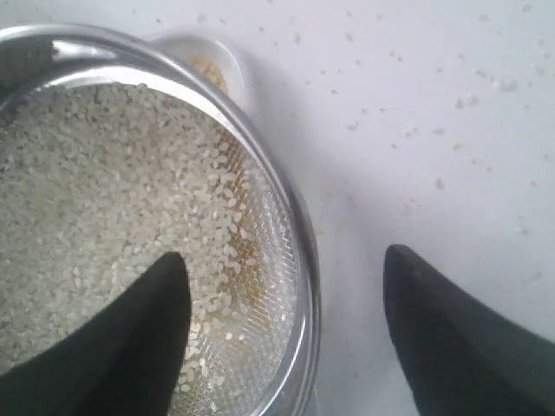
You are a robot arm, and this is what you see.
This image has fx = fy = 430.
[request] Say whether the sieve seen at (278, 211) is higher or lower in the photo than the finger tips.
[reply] In the photo, the sieve seen at (278, 211) appears higher than the finger tips.
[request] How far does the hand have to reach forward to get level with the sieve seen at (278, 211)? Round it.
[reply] Around 2 in to go.
